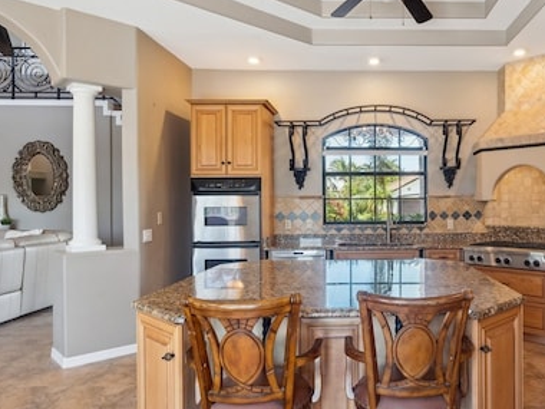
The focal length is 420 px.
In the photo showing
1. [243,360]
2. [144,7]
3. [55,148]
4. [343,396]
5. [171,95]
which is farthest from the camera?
[55,148]

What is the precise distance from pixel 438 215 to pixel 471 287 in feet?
10.4

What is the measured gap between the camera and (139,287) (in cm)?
401

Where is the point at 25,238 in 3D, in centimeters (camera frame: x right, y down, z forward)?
(-338, 48, 615)

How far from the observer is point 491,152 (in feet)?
15.0

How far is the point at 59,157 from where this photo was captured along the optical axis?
28.0 feet

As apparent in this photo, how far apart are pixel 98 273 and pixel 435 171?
3.93 metres

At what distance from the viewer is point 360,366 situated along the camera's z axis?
6.65ft

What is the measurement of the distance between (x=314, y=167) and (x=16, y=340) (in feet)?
12.4

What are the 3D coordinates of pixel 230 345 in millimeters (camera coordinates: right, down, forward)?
(-150, 525, 1571)

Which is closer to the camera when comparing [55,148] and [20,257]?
[20,257]

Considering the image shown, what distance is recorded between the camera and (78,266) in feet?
12.4

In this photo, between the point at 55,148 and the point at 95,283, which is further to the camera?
the point at 55,148

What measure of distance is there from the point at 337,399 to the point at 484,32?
3.92 meters

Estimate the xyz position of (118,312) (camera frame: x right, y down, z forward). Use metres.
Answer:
(-1.38, 0.99, 3.95)

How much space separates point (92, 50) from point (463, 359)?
377 centimetres

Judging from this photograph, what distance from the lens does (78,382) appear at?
3486mm

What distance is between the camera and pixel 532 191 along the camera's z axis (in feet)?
15.1

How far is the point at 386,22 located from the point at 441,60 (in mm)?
1046

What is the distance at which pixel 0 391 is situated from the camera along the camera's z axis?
3.42m

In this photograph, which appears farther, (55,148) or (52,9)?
(55,148)

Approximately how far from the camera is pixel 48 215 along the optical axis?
28.1 feet

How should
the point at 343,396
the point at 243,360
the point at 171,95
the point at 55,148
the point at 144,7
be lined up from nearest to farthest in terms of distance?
the point at 243,360, the point at 343,396, the point at 144,7, the point at 171,95, the point at 55,148
